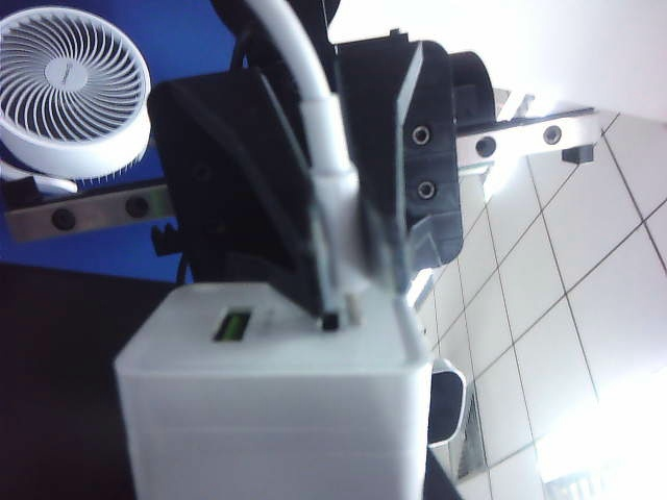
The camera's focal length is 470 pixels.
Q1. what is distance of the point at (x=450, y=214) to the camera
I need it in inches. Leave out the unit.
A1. 6.3

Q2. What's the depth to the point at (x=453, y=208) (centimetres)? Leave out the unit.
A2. 16.0

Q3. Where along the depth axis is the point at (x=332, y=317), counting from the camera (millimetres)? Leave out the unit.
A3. 84

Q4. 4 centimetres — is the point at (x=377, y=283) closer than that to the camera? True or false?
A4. False.

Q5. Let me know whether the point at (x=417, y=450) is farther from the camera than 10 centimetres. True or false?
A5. False.

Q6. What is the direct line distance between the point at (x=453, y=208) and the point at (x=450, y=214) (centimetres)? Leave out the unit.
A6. 0.2

